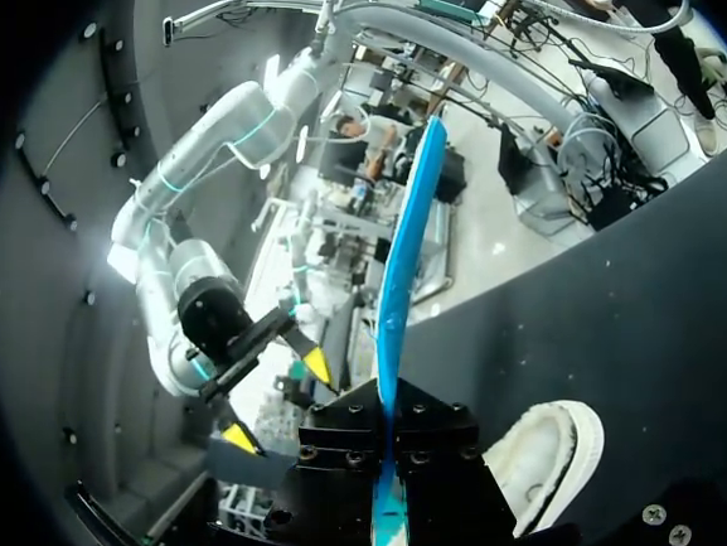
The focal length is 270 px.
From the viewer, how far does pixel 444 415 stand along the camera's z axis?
0.250 feet

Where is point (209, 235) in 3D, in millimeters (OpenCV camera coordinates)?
(-2468, -630, 3729)

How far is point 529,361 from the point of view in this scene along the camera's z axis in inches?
9.02

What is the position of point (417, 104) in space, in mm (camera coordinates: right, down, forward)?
(851, -2912, 3833)

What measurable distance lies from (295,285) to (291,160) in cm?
506.5

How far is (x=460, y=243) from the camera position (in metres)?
1.917

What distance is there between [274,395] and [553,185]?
5.273 m

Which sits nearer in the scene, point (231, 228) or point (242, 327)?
point (242, 327)

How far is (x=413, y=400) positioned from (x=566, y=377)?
194 mm

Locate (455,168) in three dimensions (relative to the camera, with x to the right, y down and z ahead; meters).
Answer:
(0.788, -0.933, 2.117)

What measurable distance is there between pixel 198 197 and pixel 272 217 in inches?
100.42

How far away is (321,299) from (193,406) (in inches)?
131.44

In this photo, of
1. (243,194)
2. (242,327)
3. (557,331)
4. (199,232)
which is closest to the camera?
(557,331)

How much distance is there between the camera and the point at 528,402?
209 millimetres

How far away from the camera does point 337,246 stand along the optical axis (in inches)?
159.57

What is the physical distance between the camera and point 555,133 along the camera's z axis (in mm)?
911

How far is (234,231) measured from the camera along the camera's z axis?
460.4 centimetres

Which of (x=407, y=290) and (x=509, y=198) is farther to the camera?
(x=509, y=198)

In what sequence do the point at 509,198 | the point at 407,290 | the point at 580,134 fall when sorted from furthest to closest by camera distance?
the point at 509,198 > the point at 580,134 > the point at 407,290

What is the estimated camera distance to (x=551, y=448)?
14.8 cm

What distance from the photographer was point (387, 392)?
3.47 inches

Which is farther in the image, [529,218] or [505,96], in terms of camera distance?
[505,96]

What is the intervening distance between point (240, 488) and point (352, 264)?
416.8 cm
